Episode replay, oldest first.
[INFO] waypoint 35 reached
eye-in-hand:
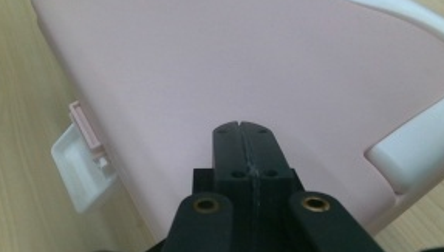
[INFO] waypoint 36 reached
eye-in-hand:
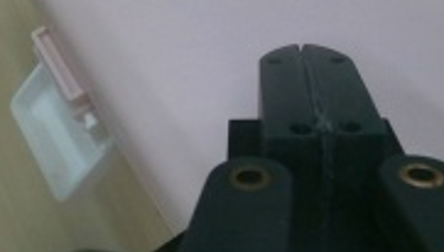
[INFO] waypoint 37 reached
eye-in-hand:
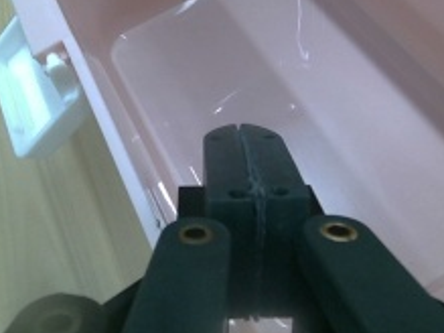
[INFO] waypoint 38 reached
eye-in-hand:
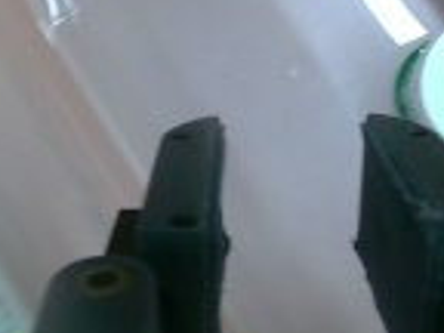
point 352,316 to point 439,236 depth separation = 0.170 metres.
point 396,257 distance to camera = 0.088 metres.
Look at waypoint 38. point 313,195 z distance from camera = 0.244 metres.
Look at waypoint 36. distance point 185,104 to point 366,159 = 0.048 metres.
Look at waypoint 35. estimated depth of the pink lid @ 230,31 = 0.158 metres.
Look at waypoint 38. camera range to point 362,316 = 0.246 metres.
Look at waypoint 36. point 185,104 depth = 0.115 metres.
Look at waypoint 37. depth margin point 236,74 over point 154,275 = 0.180 metres.
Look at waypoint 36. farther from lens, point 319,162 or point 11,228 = Point 11,228.
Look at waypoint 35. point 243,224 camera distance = 0.077 metres.
